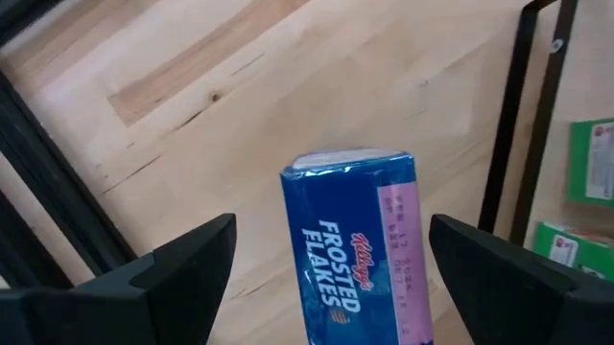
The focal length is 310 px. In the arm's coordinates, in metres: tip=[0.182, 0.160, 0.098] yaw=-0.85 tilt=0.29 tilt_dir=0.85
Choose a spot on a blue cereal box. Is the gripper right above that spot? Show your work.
Blue cereal box: pixel (350, 188)
Going straight down, the gripper lands at: (337, 229)
Offset right in the picture ≈ 0.003 m
Offset up in the picture ≈ 0.016 m
Picture right, in the arm's axes = (cos(yaw), sin(yaw)) = (cos(-0.85), sin(-0.85)) = (0.660, -0.751)
Picture up, in the arm's axes = (-sin(yaw), cos(yaw)) = (0.751, 0.660)
Move = offset right × picture right + offset up × picture up = 0.003 × (0.660, -0.751) + 0.016 × (0.751, 0.660) = (0.014, 0.008) m
Goal = tip + move = (0.182, 0.160) + (0.014, 0.008) = (0.196, 0.168) m
Length of the move = √(0.014² + 0.008²) = 0.016 m
Lined up (within 0.02 m)? 0.016 < 0.02, so yes
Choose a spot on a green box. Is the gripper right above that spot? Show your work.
Green box: pixel (591, 143)
Going straight down, the gripper lands at: (337, 229)
Offset right in the picture ≈ 0.130 m
Offset up in the picture ≈ 0.032 m
Picture right, in the arm's axes = (cos(yaw), sin(yaw)) = (cos(-0.85), sin(-0.85)) = (0.660, -0.751)
Picture up, in the arm's axes = (-sin(yaw), cos(yaw)) = (0.751, 0.660)
Move = offset right × picture right + offset up × picture up = 0.130 × (0.660, -0.751) + 0.032 × (0.751, 0.660) = (0.110, -0.077) m
Goal = tip + move = (0.182, 0.160) + (0.110, -0.077) = (0.292, 0.083) m
Length of the move = √(0.110² + (-0.077)²) = 0.134 m
Lined up (within 0.02 m)? 0.134 ≥ 0.02, so no
